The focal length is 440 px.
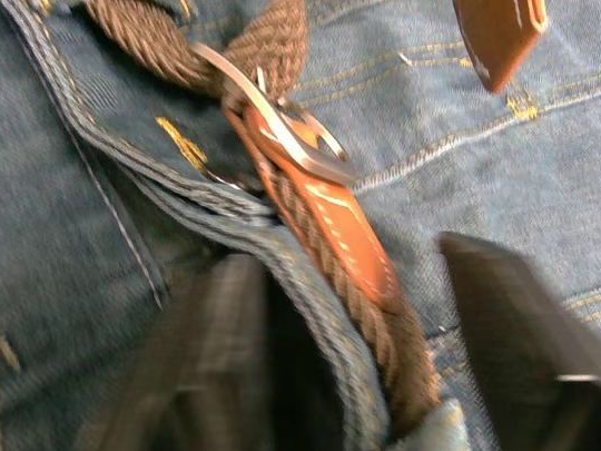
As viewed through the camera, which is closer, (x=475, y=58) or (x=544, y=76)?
(x=475, y=58)

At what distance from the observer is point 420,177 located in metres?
0.132

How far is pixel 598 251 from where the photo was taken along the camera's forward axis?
0.136 m

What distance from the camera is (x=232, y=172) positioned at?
95mm

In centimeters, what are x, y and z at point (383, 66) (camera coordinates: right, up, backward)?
(2.8, 5.3, -14.6)

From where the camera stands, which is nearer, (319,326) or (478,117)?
(319,326)

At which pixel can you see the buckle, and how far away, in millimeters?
[282, 130], 86 millimeters

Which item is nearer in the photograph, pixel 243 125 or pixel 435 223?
pixel 243 125

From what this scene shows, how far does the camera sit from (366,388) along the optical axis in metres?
0.073

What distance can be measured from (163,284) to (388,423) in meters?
0.058

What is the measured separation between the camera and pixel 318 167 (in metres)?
0.087

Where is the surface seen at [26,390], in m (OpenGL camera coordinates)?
(-0.055, -0.033, -0.087)

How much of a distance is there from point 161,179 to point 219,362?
4.3 centimetres

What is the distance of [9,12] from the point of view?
109mm

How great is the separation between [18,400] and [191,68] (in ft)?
0.255

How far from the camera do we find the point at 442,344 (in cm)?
10.9

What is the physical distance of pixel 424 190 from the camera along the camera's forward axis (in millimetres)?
130
